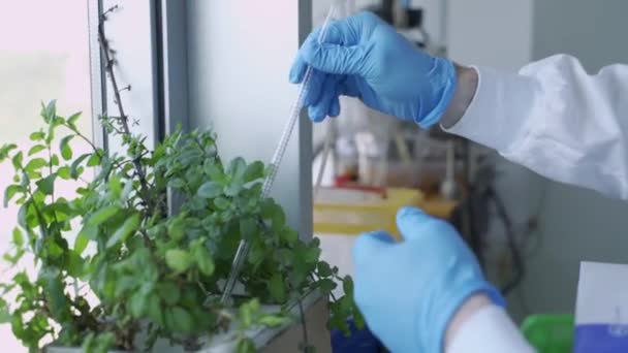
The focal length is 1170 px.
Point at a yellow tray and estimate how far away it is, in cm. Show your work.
Location: (360, 210)
Edge pixels: (314, 215), (422, 202)
Apparent size = √((422 − 314)² + (215 − 202)²) = 109 px
Real size ≈ 20.8 cm
Depth = focal length × real size / apparent size = 1170 × 20.8 / 109 = 223.3 cm
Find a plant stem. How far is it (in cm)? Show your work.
Location: (119, 104)
Edge pixels: (100, 18), (150, 207)
Apparent size = √((150 − 100)² + (207 − 18)²) = 196 px
Real size ≈ 19.9 cm
Depth = focal length × real size / apparent size = 1170 × 19.9 / 196 = 118.8 cm
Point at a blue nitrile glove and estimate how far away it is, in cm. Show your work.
Location: (373, 72)
Edge pixels: (299, 54), (453, 91)
Apparent size = √((453 − 299)² + (91 − 54)²) = 158 px
Real size ≈ 17.1 cm
Depth = focal length × real size / apparent size = 1170 × 17.1 / 158 = 126.6 cm
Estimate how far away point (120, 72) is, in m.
1.197
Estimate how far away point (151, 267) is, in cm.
92.6
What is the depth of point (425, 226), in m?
1.007
